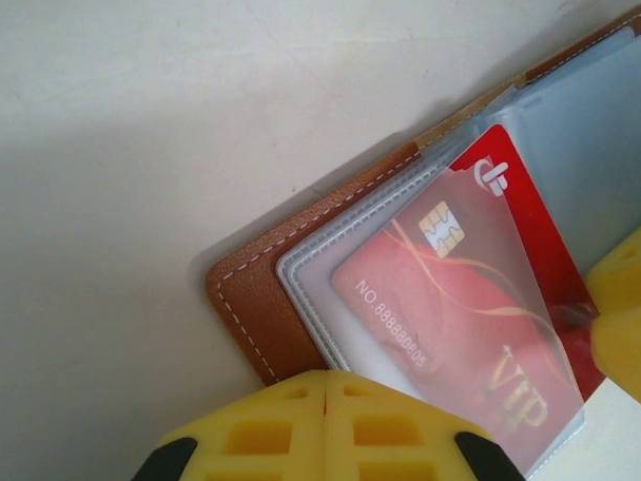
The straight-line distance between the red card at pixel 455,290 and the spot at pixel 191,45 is 8 cm.
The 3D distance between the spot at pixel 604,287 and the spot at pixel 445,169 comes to 6 cm.
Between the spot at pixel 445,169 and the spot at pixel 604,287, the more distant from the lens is the spot at pixel 604,287.
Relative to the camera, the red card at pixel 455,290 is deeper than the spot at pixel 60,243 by 3 cm.
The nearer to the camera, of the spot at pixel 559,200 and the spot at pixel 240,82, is the spot at pixel 240,82.
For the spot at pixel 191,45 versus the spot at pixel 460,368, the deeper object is the spot at pixel 460,368.
